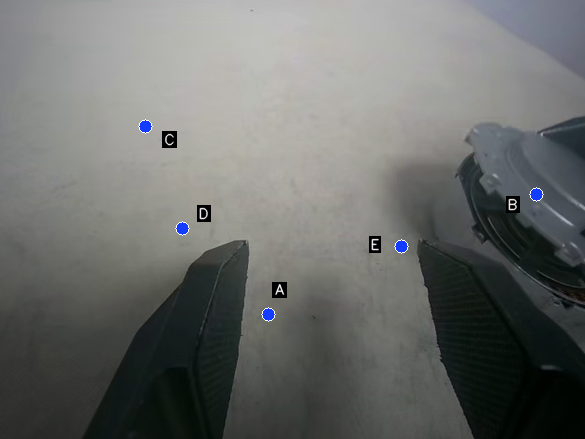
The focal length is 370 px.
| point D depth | 5 inches |
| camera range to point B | 5 inches |
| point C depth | 7 inches |
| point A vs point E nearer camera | point A |
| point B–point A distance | 4 inches |
